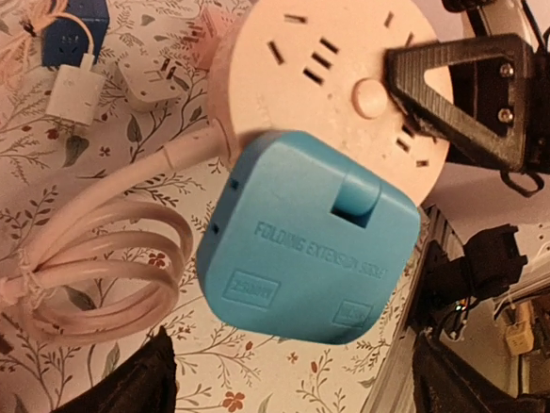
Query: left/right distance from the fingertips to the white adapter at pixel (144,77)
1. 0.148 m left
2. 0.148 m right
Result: 1. 0.148 m left
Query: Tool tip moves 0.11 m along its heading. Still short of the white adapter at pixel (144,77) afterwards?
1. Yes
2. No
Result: 1. Yes
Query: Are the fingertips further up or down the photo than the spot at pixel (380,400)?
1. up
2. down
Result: 1. up
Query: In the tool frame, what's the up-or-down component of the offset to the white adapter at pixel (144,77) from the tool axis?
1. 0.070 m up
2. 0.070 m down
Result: 1. 0.070 m up
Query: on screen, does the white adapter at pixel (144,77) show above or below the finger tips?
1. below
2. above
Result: 2. above
